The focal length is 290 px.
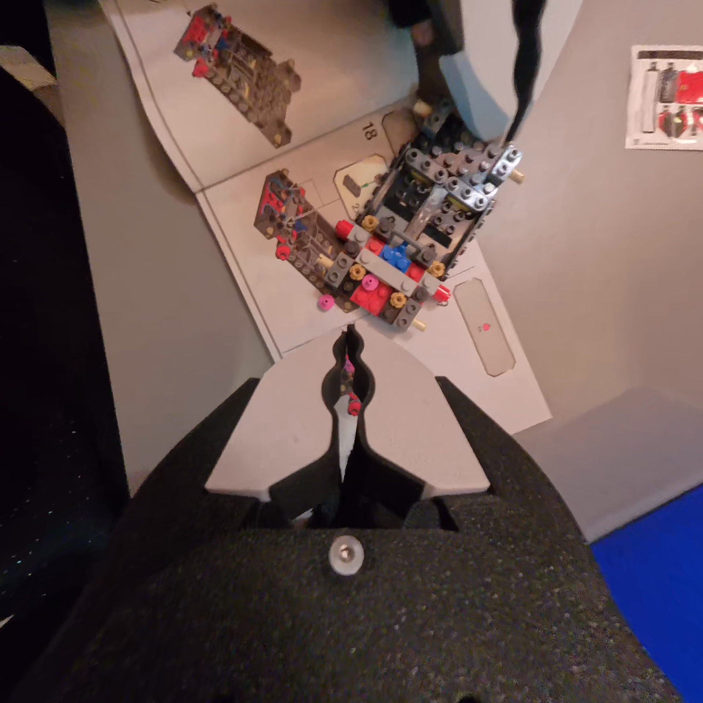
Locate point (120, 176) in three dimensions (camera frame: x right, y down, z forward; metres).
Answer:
(-0.121, -0.092, 0.155)

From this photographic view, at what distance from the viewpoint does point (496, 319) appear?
164 mm

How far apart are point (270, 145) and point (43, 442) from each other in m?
0.206

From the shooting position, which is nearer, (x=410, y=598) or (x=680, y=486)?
(x=410, y=598)

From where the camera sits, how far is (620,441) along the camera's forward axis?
170 millimetres

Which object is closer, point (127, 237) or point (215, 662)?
point (215, 662)

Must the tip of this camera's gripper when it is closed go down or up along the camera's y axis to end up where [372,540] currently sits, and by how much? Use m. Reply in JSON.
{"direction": "down", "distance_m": 0.043}

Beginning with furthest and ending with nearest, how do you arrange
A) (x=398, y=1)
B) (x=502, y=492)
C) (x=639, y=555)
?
(x=639, y=555) → (x=398, y=1) → (x=502, y=492)

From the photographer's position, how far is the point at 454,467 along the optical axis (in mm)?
68

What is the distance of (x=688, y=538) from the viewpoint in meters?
0.149

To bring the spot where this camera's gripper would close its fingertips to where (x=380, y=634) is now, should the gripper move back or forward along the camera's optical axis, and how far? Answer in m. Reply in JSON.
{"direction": "back", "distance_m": 0.102}

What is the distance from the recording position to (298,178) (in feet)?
0.508

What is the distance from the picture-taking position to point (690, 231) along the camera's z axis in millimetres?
164

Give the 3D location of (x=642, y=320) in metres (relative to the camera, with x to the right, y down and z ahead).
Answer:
(0.165, -0.017, 0.167)

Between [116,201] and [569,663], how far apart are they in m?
0.227

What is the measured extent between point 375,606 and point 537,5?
0.199m

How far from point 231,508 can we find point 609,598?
0.068m

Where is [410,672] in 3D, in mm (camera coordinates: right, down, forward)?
(8, 42, 38)

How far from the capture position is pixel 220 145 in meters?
0.141

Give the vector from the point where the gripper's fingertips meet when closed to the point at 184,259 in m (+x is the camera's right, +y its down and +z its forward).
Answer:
(-0.089, -0.040, 0.014)

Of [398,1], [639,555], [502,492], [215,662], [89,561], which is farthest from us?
[89,561]

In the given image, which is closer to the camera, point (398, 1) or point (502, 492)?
point (502, 492)

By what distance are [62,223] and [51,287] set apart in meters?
0.035

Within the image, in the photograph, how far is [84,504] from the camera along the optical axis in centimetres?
19.5

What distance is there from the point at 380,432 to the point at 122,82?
0.217 meters

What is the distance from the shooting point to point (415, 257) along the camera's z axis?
0.483 ft

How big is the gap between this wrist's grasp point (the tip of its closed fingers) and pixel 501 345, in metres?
0.088
